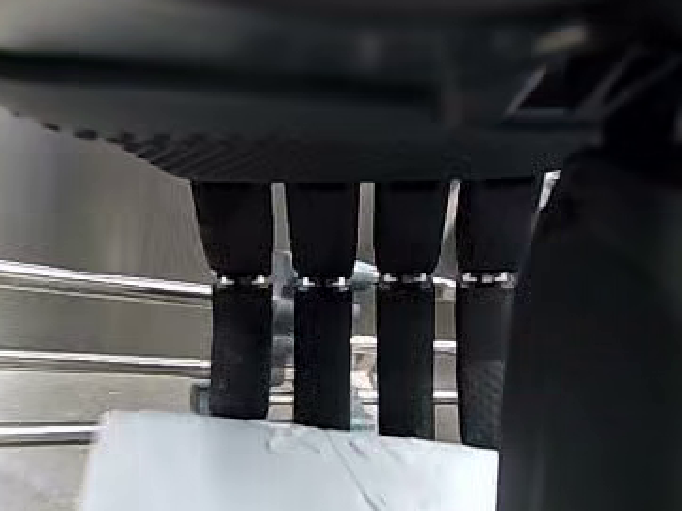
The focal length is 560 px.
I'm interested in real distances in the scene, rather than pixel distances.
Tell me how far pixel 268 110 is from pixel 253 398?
0.074m

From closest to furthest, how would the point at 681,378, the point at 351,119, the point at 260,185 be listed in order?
the point at 681,378
the point at 351,119
the point at 260,185

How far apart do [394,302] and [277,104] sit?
0.262 ft

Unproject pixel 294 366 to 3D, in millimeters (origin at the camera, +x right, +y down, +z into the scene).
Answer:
(-11, 27, 133)

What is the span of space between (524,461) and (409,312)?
3.11 inches

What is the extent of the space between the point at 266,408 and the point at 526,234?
0.217 feet

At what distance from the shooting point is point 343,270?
0.130m

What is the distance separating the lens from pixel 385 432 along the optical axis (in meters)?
0.126

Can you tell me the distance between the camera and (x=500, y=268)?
0.393ft

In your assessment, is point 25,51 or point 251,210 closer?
point 25,51

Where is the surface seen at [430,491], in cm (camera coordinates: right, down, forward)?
(1.8, 4.8, 10.9)

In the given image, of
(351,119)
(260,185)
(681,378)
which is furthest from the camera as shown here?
(260,185)

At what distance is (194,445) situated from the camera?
0.351ft

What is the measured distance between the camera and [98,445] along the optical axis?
0.102 m

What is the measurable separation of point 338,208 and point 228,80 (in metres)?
0.061

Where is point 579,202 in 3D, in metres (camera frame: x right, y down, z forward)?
(0.022, -0.005, 0.053)

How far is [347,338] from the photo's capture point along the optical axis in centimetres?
13.6

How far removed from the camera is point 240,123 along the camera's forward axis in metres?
0.066

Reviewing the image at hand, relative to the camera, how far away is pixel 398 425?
12.5 cm

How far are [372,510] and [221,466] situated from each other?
3.1cm

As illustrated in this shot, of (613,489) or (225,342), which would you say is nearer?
(613,489)

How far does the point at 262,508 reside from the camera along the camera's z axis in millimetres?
102
